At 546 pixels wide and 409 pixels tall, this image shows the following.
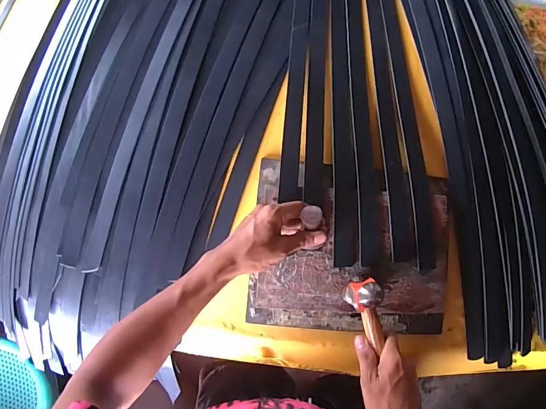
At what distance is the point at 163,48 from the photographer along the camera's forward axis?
24.19 inches

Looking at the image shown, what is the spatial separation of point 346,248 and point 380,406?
0.22 m

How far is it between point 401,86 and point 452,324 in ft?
1.31

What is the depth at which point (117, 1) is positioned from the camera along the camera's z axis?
63.2 cm

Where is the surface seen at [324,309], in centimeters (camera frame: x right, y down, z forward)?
(7.3, 15.2, 54.3)

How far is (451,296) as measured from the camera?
54.6cm

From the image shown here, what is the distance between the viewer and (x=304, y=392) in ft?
2.00

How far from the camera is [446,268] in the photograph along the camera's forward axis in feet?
1.76

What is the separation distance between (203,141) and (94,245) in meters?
0.24

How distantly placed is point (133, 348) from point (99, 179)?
1.028 feet

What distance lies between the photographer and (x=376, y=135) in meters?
0.59

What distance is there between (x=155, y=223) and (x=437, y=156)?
45.1cm

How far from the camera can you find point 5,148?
1.955 feet

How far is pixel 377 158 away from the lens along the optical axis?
22.54 inches

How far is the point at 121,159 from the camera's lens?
585 mm

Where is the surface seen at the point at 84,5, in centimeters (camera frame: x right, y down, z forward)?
(-38.8, -40.2, 64.3)

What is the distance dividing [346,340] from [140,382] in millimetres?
307

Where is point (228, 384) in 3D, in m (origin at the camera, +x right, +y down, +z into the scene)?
(-0.085, 0.332, 0.660)
